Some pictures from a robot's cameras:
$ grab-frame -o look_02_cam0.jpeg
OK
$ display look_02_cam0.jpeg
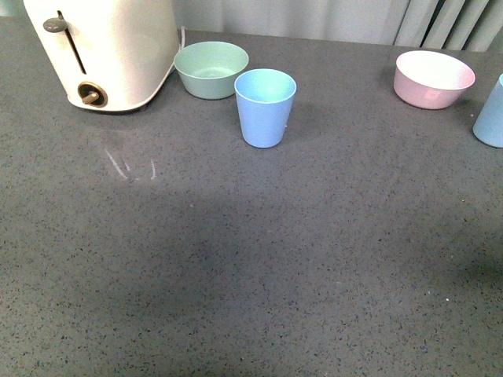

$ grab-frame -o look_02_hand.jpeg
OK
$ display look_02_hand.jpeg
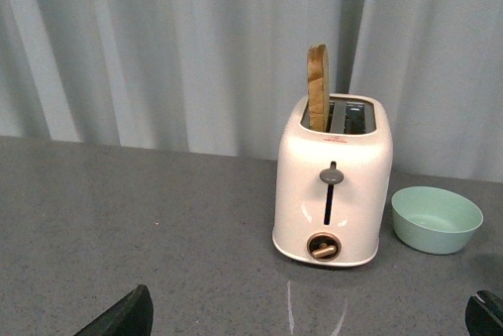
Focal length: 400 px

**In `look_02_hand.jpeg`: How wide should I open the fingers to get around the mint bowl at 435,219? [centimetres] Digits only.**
11.6

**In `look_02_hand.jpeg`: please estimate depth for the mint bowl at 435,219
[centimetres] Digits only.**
59.3

